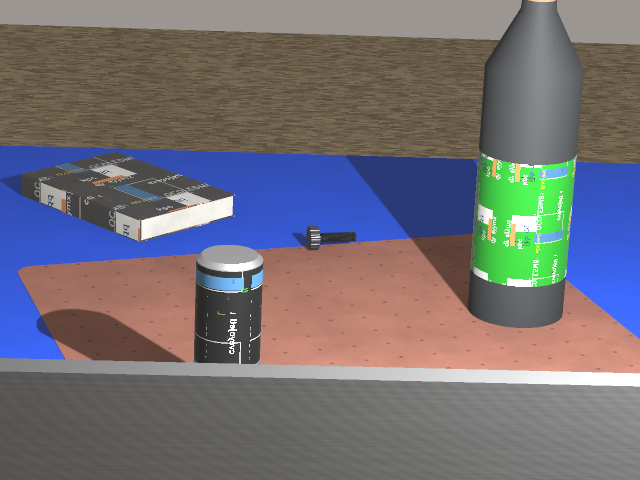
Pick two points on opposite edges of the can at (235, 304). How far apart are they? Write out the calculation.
Real span ≈ 5.2 cm
Edges: (195, 303), (261, 305)
Span in the image = √((261 − 195)² + (305 − 303)²) = 66 px
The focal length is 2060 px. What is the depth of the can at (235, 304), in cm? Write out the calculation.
Depth = focal length × real span / span in the image = 2060 × 5.2 / 66 = 162.3 cm
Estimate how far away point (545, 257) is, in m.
1.856
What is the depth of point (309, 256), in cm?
203.1
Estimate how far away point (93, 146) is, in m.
5.234
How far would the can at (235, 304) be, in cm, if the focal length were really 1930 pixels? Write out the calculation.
Depth = focal length × real span / span in the image = 1930 × 5.2 / 66 = 152.1 cm
